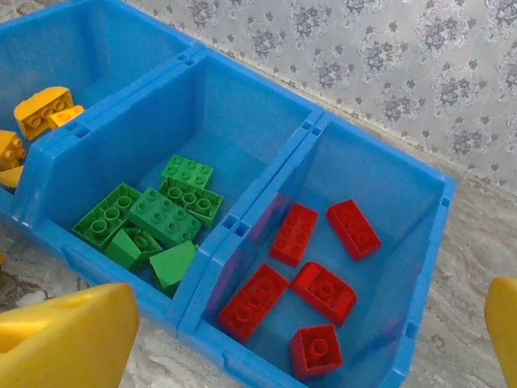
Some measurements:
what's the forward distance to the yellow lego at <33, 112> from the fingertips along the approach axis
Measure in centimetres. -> 30.9
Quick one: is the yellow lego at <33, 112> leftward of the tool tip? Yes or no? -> yes
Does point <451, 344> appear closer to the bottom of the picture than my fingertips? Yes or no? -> yes
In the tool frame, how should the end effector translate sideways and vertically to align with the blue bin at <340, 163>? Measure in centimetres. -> right by 3.6, then down by 11.7
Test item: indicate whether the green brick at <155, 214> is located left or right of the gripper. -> left
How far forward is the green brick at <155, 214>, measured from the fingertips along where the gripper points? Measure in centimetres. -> 22.6
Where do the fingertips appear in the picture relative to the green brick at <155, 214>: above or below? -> below
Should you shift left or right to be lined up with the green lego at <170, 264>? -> left
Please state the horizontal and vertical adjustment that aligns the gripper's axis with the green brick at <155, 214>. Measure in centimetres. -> left by 14.3, then down by 12.7
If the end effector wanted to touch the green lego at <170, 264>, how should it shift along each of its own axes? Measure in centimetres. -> left by 12.0, then down by 15.3, then forward by 18.7
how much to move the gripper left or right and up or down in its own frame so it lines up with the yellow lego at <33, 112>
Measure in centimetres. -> left by 29.1, then down by 5.4
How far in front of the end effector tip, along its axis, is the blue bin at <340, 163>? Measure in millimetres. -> 313
